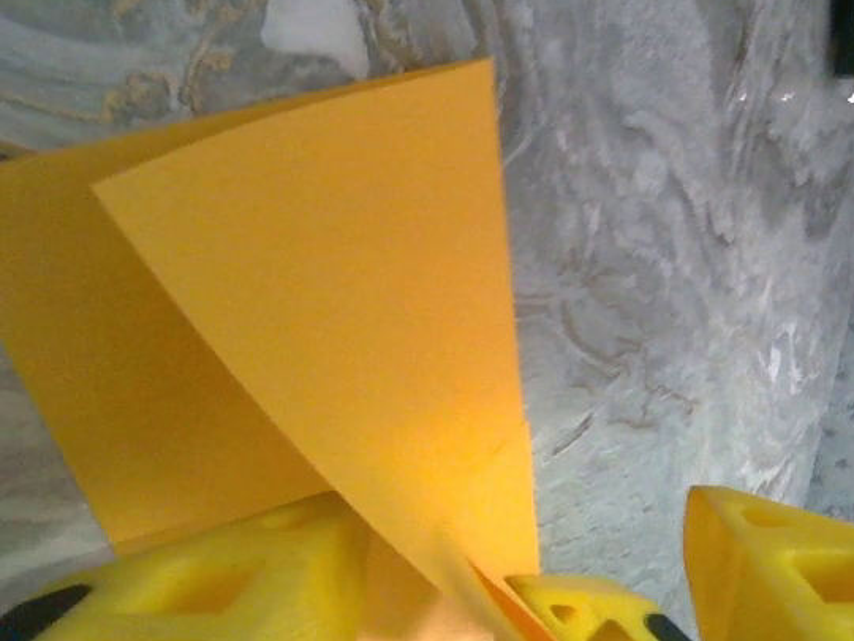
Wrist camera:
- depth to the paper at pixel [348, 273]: 113 mm.
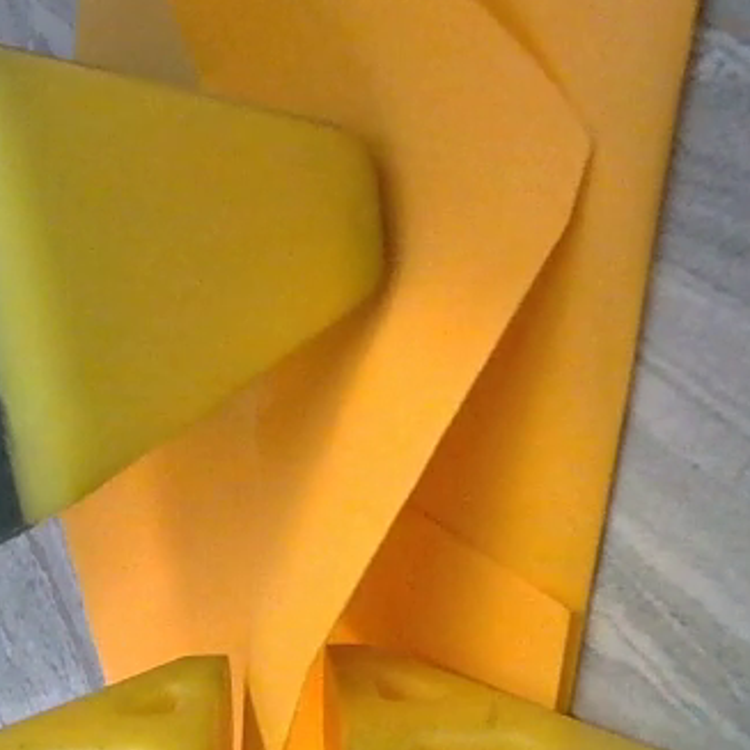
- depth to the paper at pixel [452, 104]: 77 mm.
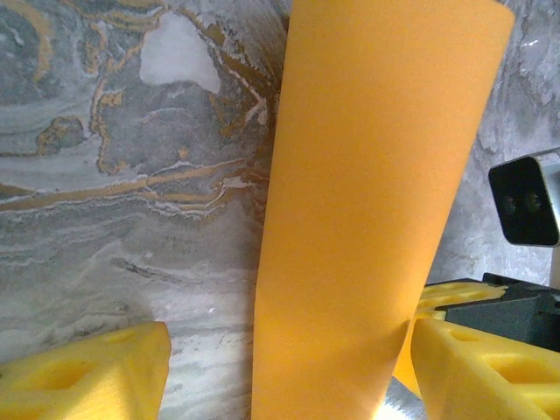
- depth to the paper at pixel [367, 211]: 78 mm.
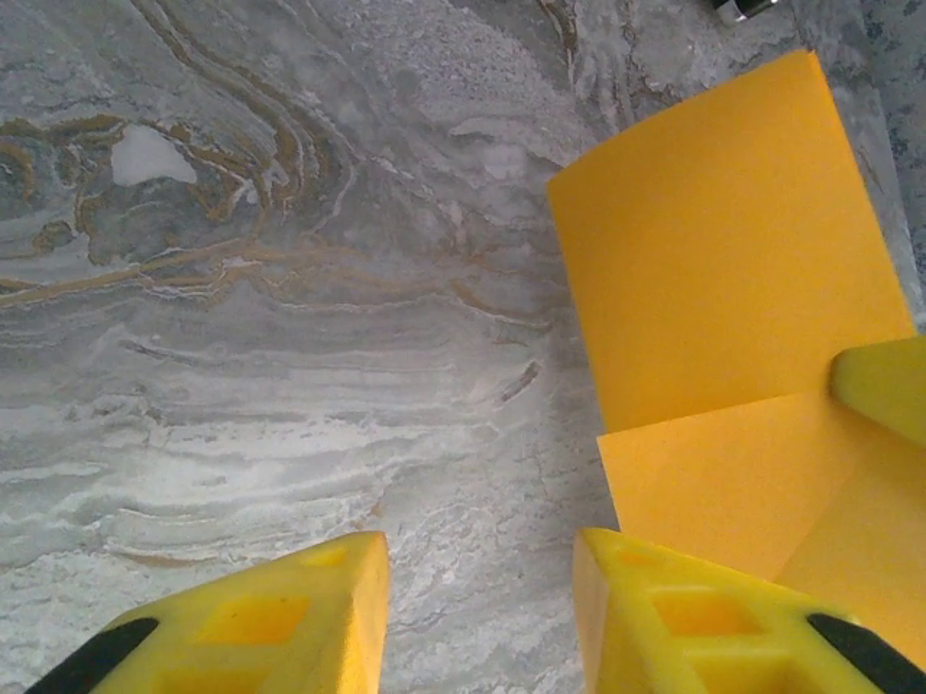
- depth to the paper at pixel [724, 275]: 179 mm.
